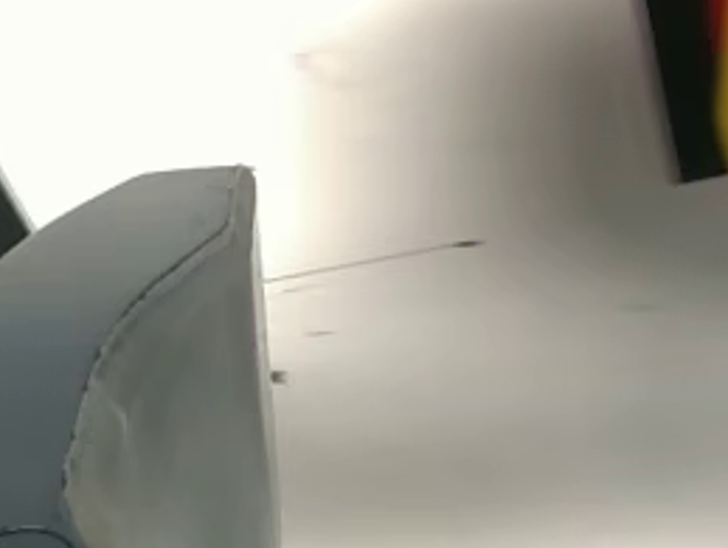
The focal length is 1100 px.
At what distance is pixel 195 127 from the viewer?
28.1cm

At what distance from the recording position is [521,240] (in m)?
0.290

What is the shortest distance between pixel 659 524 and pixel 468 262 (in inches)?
4.39

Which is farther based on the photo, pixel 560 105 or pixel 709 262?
pixel 709 262

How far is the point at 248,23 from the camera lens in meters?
0.263

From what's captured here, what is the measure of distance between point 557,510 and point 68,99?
192 millimetres

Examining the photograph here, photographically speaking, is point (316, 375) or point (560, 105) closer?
point (560, 105)

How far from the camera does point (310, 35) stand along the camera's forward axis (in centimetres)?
26.3

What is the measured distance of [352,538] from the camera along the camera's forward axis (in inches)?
14.42

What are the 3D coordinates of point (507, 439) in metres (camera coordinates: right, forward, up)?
(0.042, 0.332, -0.049)

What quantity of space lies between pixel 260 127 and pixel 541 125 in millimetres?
69

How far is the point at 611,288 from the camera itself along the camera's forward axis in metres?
0.296

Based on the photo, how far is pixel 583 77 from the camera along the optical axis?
0.262m

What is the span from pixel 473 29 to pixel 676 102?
50 mm

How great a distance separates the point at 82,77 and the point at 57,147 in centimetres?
2.4

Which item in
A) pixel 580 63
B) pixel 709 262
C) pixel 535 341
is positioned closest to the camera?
pixel 580 63

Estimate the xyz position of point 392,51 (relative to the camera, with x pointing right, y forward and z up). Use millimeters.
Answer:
(6, 263, 53)

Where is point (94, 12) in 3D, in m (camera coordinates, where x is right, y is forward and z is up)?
(-0.067, 0.265, 0.065)

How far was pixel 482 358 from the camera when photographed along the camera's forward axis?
12.38 inches

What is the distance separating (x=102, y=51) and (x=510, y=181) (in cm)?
10.7

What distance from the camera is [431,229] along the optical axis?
29.2 centimetres

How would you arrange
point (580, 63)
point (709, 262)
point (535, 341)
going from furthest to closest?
point (535, 341)
point (709, 262)
point (580, 63)
